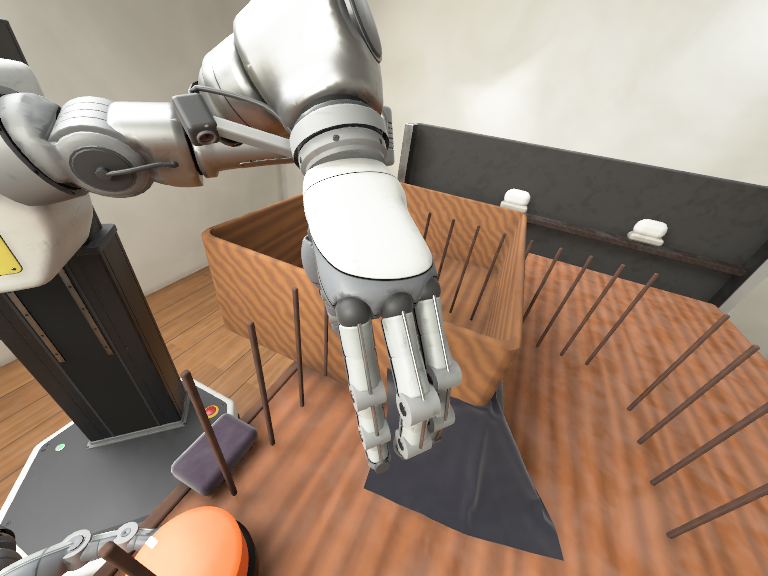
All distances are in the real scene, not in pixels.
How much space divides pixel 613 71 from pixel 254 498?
2150 millimetres

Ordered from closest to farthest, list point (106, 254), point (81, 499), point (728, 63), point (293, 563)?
point (293, 563) < point (106, 254) < point (81, 499) < point (728, 63)

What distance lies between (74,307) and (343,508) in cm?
71.7

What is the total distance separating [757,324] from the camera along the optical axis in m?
1.698

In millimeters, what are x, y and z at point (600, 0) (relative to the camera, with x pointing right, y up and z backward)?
(1003, 1332, -1342)

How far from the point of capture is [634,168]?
3.670ft

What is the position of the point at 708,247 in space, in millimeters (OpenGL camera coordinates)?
(1283, 160, -1145)

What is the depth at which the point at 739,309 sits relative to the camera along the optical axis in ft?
5.570

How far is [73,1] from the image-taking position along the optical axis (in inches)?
45.47

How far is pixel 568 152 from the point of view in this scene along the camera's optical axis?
1175 mm

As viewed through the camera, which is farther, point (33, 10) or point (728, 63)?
point (728, 63)

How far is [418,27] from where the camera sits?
165.6 centimetres

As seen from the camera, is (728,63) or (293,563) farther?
(728,63)

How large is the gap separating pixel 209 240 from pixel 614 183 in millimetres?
1437

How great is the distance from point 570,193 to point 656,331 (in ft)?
2.305

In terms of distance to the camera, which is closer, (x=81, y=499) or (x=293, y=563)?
(x=293, y=563)

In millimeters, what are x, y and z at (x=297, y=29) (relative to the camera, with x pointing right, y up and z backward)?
(-49, 148, -166)

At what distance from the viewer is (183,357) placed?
1.464 m

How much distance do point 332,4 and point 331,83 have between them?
0.037 metres

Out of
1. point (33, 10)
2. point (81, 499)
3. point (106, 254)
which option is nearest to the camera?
point (106, 254)

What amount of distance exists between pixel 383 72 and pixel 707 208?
1.783 m

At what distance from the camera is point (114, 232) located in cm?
65.9

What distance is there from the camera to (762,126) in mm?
1332
